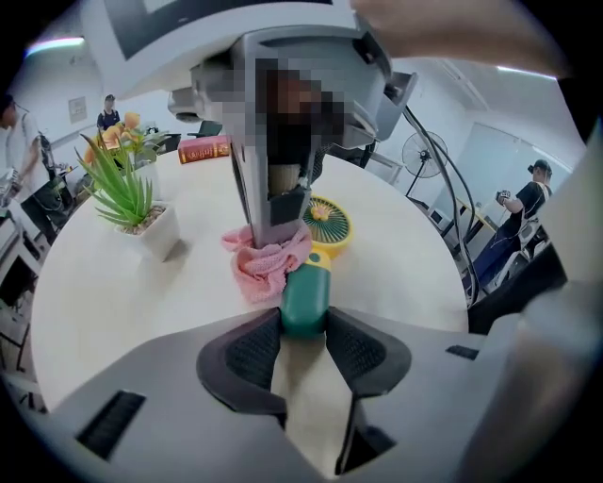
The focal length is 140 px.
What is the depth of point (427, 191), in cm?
276.6
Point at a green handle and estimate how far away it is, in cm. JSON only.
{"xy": [303, 301], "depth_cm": 8.1}
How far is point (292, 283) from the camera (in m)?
0.09
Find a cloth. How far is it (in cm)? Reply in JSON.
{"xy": [265, 265], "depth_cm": 10.0}
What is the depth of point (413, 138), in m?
1.87
